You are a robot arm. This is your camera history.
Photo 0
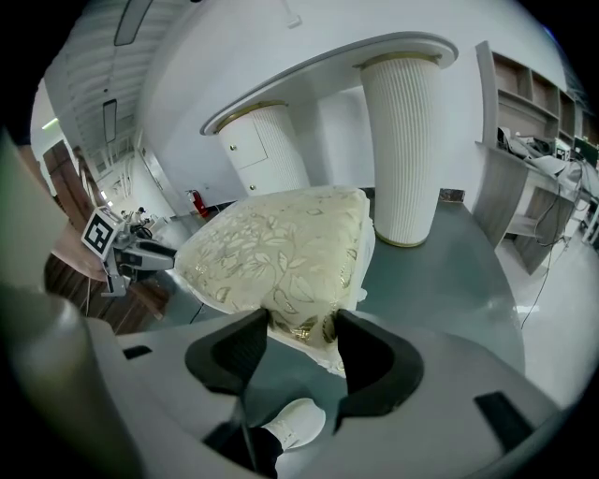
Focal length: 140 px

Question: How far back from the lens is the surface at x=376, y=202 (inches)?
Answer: Approximately 23.2in

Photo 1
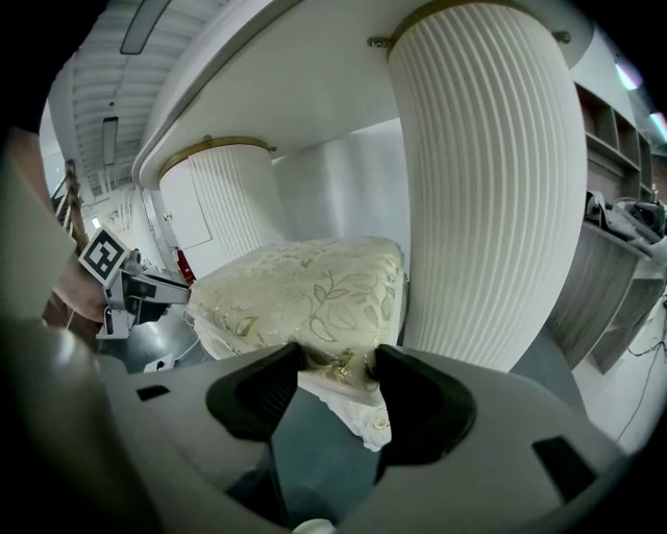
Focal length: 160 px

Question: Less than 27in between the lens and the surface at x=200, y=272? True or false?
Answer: True

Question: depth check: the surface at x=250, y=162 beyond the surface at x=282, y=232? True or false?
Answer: False

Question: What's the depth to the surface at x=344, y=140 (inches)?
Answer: Approximately 19.9in

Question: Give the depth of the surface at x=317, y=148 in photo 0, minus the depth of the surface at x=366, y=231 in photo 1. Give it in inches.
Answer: 8.1in

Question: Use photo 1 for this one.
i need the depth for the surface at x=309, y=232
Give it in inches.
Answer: Approximately 29.2in

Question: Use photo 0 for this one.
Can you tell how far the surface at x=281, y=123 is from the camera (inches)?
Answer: Approximately 21.7in

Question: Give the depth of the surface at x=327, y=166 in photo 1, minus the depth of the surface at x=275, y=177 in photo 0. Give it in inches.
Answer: -3.9in

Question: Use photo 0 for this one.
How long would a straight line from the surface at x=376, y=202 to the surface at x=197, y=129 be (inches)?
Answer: Approximately 71.0in

